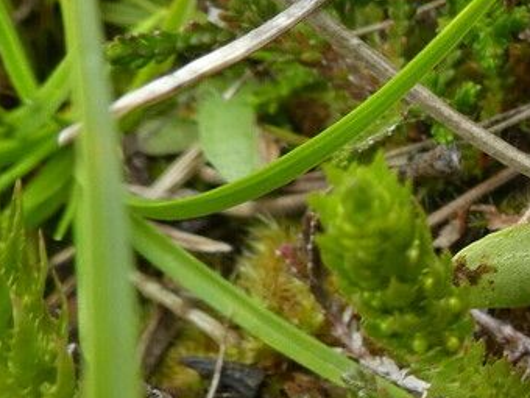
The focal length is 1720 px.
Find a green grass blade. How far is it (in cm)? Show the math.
Position in the image: (239, 305)
Endpoints: (133, 233), (343, 376)
Apparent span = sqrt((343 - 133)^2 + (376 - 233)^2) = 254 px
True span ≈ 1.5 cm
Depth = focal length * true span / apparent span = 1720 * 1.5 / 254 = 10.2 cm
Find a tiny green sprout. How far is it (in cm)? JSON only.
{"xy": [390, 262], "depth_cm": 7.4}
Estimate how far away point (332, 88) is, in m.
0.107
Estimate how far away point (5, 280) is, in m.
0.083
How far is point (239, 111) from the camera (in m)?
0.109
